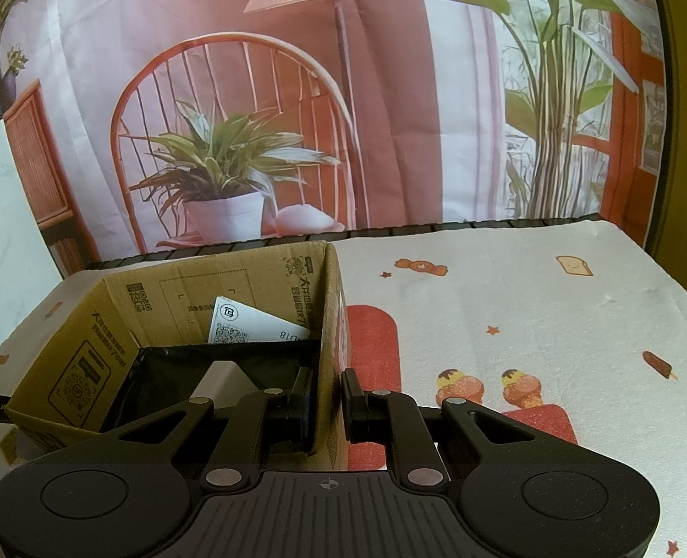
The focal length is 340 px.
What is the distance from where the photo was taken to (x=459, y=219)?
1.632 feet

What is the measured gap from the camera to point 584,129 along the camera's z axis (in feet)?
1.259

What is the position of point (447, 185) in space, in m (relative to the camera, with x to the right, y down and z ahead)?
(0.151, -0.137, 0.470)

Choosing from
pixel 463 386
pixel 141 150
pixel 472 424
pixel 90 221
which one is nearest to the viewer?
pixel 472 424

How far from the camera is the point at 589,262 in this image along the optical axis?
1.149 ft

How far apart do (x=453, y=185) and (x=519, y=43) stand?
0.240 metres

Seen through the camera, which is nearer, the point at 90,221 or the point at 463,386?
the point at 463,386

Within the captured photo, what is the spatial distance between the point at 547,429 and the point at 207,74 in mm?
557

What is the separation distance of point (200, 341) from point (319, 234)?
0.292 meters

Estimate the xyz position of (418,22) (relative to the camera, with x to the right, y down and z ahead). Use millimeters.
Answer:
(97, -326, 336)

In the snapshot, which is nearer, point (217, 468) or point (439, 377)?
point (217, 468)

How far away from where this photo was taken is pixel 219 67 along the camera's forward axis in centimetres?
38.9

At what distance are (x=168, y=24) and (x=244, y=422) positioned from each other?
1.773ft

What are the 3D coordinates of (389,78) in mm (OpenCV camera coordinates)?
(61, -263, 388)

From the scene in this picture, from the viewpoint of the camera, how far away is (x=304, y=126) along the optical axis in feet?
1.440

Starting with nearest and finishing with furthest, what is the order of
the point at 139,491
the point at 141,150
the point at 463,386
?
1. the point at 139,491
2. the point at 463,386
3. the point at 141,150

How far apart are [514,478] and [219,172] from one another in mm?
529

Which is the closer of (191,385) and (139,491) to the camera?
(139,491)

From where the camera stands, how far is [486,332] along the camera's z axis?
0.285 m

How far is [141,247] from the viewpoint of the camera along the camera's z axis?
0.582 meters

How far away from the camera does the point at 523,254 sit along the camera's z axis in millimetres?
387

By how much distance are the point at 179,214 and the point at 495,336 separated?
516 millimetres

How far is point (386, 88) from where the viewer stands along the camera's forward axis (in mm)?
397
